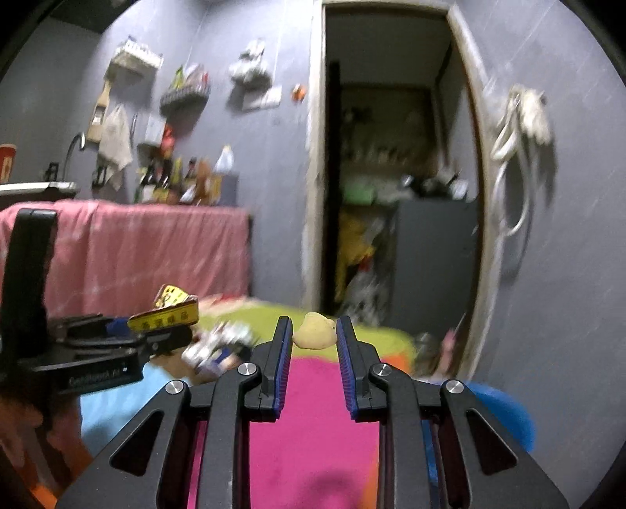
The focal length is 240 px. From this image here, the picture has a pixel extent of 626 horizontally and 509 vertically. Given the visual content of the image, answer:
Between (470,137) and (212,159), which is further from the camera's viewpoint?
(470,137)

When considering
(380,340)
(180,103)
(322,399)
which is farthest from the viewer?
(180,103)

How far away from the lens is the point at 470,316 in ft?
2.746

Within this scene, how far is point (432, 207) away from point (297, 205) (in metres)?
0.702

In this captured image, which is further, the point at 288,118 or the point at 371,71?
the point at 371,71

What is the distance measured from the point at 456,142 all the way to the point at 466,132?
0.677 feet

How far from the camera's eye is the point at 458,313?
3.663ft

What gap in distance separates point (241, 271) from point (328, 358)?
22.00 inches

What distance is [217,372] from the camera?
262 millimetres

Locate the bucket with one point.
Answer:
(505, 407)

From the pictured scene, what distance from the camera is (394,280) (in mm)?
1176

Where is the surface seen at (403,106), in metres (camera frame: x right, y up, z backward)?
(0.866, 1.444, -1.792)

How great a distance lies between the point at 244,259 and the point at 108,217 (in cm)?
54.9

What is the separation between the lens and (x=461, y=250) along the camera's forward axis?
1.084m

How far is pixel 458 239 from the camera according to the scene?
3.546 feet

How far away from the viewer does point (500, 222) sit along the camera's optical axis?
68.7 cm

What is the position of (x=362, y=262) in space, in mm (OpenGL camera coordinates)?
(387, -10, -1784)

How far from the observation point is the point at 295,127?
82.6 centimetres

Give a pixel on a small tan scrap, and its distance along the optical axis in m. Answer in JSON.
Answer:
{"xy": [315, 333], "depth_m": 0.117}
